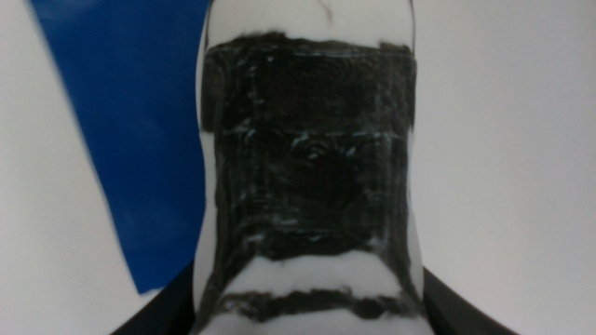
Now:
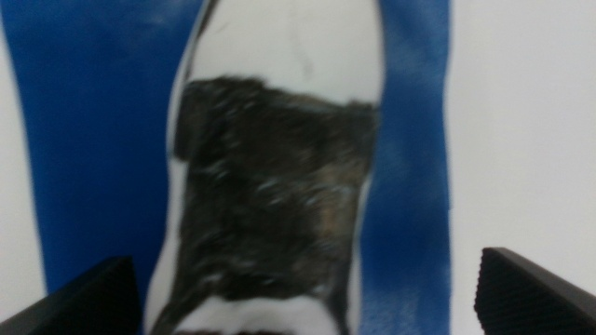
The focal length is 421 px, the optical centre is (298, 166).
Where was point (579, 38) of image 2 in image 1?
out of view
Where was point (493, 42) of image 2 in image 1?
out of view
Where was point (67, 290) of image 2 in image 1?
on the gripper
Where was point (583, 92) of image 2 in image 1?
out of view
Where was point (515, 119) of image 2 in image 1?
out of view
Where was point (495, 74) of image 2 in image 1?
out of view
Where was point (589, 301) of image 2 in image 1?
on the gripper
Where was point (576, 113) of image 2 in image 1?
out of view
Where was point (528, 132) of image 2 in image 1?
out of view
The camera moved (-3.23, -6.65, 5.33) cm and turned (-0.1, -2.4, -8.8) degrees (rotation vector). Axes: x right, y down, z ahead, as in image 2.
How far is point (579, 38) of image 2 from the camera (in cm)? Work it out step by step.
In image 1: out of view, so can't triangulate
Depth by eye ≈ 13.5 cm
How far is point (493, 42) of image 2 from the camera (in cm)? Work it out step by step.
In image 1: out of view, so can't triangulate
Depth by eye ≈ 13.4 cm
